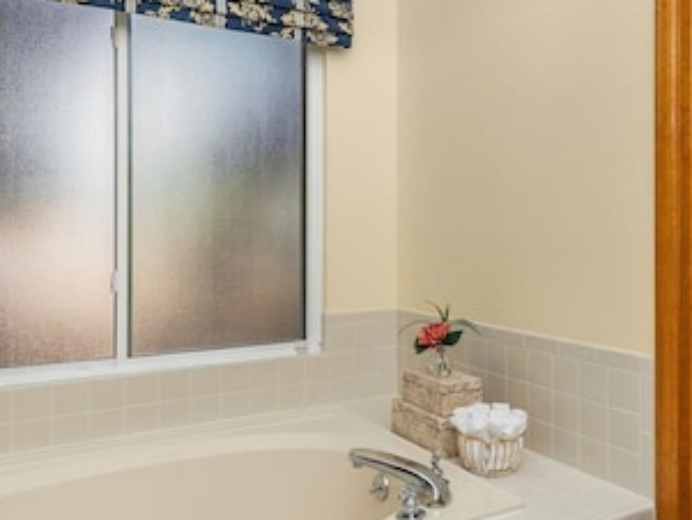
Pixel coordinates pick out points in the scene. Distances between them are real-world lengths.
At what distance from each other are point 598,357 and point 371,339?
3.48 ft

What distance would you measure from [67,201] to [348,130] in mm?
1015

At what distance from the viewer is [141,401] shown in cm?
233

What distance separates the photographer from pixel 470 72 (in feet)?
7.64

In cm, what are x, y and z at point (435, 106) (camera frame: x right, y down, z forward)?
(33, -56, 251)

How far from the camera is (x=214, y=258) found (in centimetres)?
250

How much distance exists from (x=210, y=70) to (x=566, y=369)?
1557 millimetres

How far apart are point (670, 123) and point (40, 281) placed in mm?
1878

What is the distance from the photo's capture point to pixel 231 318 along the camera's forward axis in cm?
254

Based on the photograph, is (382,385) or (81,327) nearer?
(81,327)

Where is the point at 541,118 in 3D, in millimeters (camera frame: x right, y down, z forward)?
(589, -425, 2024)

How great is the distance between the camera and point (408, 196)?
2.70m

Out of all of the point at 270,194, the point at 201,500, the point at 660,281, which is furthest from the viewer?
the point at 270,194

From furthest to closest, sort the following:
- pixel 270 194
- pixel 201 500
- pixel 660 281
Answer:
pixel 270 194
pixel 201 500
pixel 660 281

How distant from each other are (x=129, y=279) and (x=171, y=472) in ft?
2.10

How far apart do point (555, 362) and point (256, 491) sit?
101 centimetres

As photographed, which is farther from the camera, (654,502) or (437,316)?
(437,316)

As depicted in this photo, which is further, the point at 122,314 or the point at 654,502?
the point at 122,314

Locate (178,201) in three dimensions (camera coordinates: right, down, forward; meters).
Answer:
(-0.56, -0.20, 2.42)

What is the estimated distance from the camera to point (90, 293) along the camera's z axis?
2.31 m

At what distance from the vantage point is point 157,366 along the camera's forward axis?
7.87ft

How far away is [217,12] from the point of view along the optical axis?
2321 mm

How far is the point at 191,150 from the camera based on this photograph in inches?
96.0
